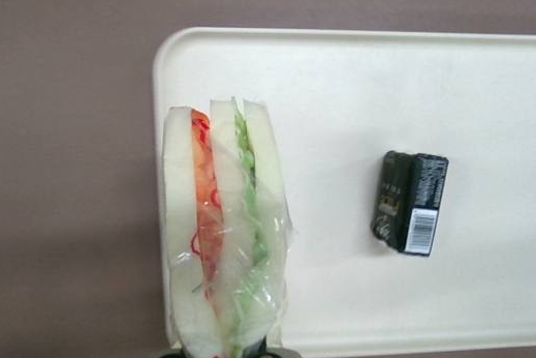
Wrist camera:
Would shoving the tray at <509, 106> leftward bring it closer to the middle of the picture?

yes

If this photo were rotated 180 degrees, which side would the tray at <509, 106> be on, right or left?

left

